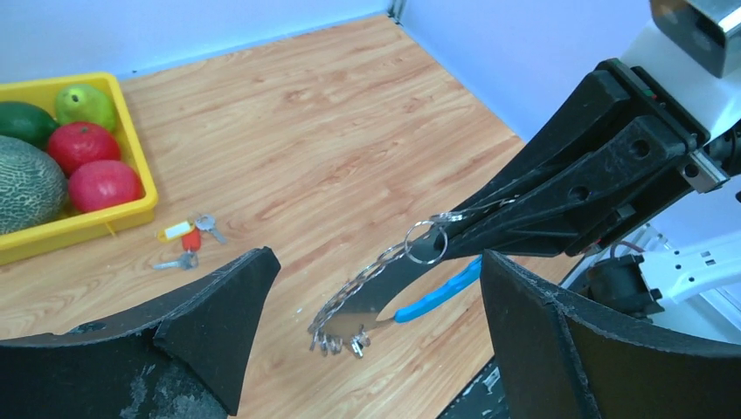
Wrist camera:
In this image, should the gripper shift left or right to narrow the gap between itself and the yellow fruit tray at (78,227)?
left
For avoiding the bare silver key at (186,262), which lateral direction is correct for the gripper?
right
